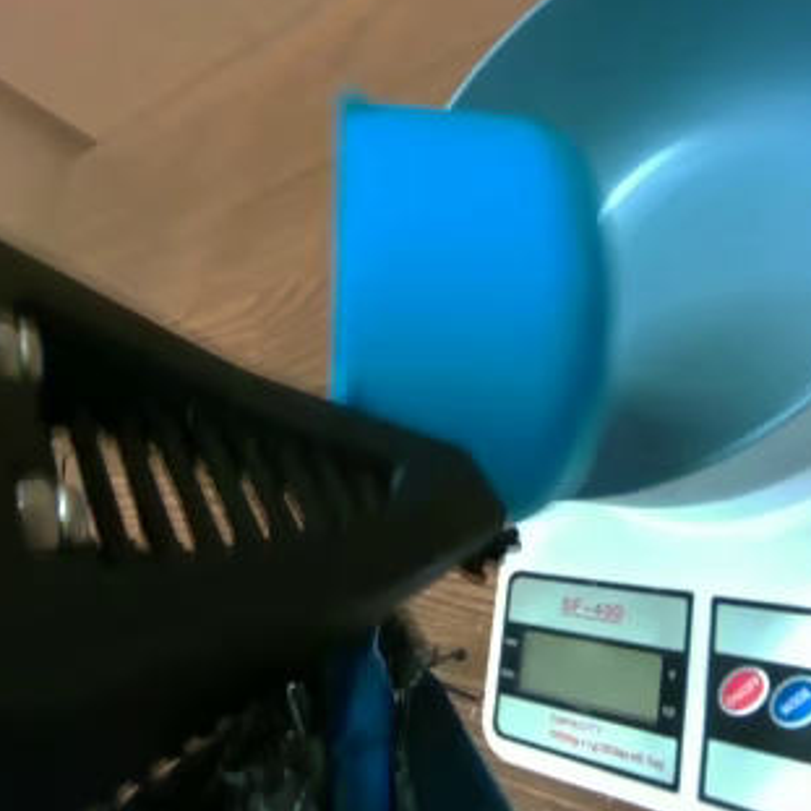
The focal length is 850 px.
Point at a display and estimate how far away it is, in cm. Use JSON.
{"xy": [582, 671], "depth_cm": 26.7}
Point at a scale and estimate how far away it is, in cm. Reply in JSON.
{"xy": [762, 663], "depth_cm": 22.9}
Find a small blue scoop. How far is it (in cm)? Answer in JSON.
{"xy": [473, 272], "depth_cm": 12.2}
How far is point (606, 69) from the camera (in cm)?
26.6
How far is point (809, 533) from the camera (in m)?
0.228
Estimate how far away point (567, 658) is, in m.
0.272
